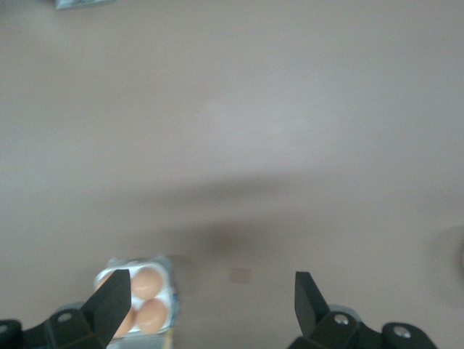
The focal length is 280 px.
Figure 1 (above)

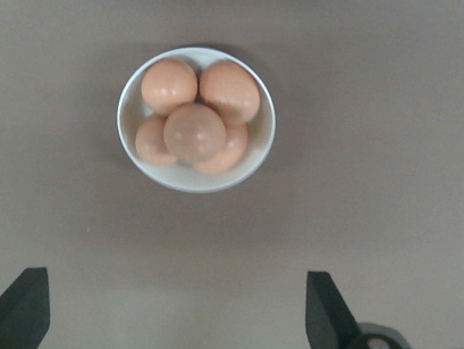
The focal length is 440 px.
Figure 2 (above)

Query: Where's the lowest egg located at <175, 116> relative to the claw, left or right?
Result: left
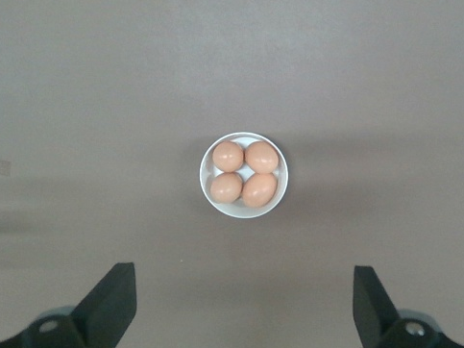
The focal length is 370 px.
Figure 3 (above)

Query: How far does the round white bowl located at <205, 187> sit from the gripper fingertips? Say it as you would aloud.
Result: thirty-five centimetres
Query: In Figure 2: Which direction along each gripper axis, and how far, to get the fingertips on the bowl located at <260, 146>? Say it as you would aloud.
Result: right: five centimetres, up: two centimetres and forward: eighteen centimetres
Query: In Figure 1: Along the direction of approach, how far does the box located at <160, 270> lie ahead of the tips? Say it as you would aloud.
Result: twenty-three centimetres
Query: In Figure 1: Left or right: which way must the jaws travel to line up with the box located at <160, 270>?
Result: left
